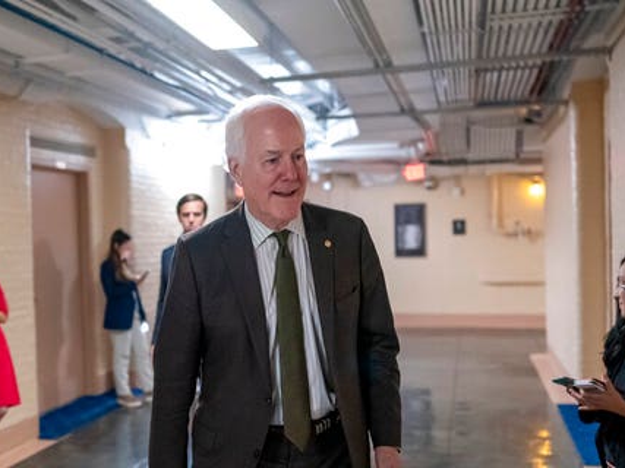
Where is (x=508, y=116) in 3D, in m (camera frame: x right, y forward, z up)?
(2.29, 6.99, 1.38)

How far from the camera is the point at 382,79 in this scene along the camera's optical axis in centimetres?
508

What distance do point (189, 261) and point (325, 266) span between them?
14.3 inches

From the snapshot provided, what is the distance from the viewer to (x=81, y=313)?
19.7ft

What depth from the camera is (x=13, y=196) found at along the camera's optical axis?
4.79 metres

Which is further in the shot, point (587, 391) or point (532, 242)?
point (532, 242)

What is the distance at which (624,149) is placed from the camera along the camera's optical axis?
3843 mm

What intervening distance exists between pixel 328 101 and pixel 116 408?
12.5ft

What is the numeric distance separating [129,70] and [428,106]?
3104 millimetres

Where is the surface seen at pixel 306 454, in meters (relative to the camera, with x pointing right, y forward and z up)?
(-0.01, 1.56, -0.56)

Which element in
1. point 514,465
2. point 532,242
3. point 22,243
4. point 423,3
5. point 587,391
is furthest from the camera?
point 532,242

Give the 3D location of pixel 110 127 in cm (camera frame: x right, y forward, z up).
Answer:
(-200, 612, 105)

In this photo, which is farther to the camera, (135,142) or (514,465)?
(135,142)

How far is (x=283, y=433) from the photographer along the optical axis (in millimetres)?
1565

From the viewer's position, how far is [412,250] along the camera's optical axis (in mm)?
11181

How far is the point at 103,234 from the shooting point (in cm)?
613

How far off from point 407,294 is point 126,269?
21.5ft

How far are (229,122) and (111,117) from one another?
4601 mm

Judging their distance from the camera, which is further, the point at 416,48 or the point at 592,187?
the point at 592,187

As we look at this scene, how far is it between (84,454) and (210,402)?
135 inches

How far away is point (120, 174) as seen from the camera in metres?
6.13

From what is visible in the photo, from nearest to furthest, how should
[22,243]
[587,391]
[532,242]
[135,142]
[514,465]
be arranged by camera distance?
[587,391] < [514,465] < [22,243] < [135,142] < [532,242]

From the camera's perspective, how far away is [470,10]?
348 cm
